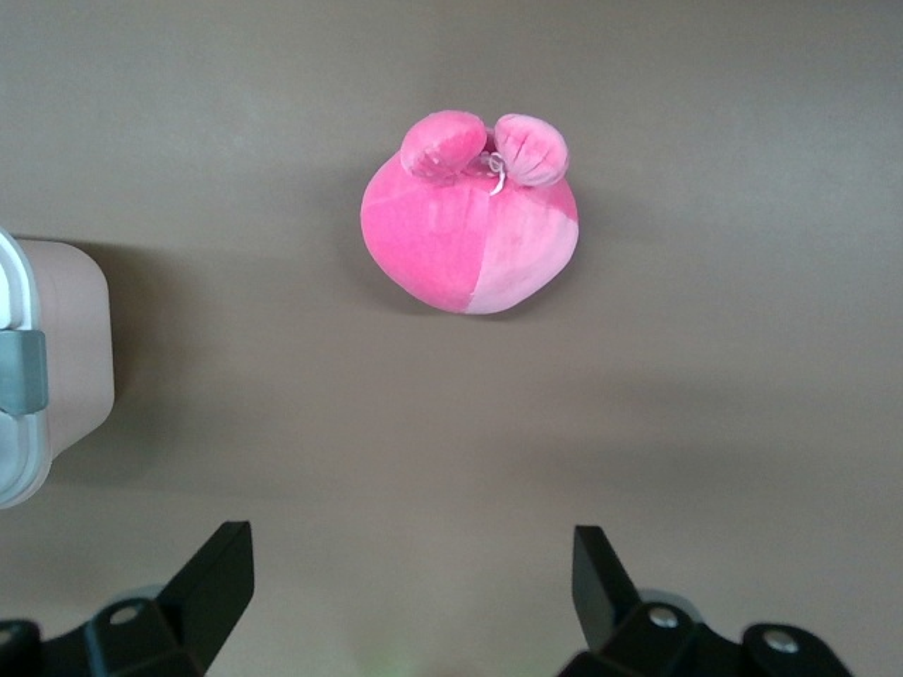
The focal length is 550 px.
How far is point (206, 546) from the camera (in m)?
0.142
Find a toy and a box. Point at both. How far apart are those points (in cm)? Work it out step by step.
Toy: at (471, 213), depth ≈ 40.1 cm
Box: at (50, 374), depth ≈ 44.4 cm
Gap in the image plane ≈ 36.6 cm
Depth gap = 44.4 - 40.1 = 4.3 cm
Distance = √(gap in the image plane² + depth gap²) = √(36.6² + 4.3²) = 36.9 cm
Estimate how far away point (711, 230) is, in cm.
54.0
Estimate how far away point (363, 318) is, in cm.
55.9
